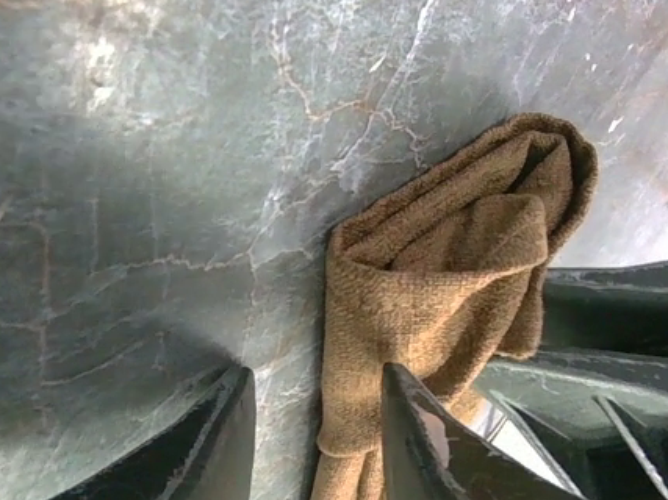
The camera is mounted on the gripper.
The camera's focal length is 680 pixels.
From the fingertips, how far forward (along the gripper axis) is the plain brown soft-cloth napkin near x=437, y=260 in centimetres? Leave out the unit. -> 2.3
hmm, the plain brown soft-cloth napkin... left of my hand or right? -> right
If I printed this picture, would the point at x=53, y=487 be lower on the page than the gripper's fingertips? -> yes
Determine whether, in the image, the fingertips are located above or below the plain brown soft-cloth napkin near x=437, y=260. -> below
